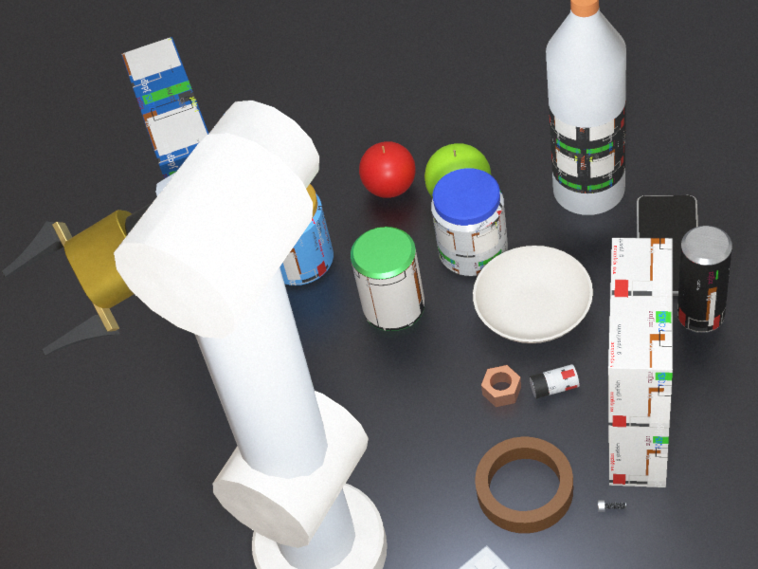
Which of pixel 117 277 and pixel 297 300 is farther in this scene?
pixel 297 300

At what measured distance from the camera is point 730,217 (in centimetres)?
170.8

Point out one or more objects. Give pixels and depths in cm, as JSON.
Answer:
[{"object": "nut", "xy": [497, 377], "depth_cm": 160.4}, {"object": "can", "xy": [388, 278], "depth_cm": 158.8}]

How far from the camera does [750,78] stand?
6.034ft

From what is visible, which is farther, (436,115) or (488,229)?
(436,115)

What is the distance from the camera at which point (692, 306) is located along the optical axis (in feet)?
5.179

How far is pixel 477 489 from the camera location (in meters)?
1.506

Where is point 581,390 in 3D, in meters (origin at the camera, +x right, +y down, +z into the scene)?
(0.225, 0.118, 1.591)

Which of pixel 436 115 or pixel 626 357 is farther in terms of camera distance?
pixel 436 115

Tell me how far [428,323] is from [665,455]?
345 mm

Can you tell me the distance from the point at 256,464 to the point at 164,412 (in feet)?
1.236

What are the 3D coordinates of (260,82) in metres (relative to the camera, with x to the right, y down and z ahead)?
(-0.163, -0.277, 1.954)

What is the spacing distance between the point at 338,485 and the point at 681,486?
1.279 feet

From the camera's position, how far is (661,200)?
172.7cm

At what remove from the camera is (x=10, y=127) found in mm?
1964

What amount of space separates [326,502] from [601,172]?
0.572 m

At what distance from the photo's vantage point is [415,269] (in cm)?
161.4

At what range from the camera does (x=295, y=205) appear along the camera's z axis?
42.32 inches
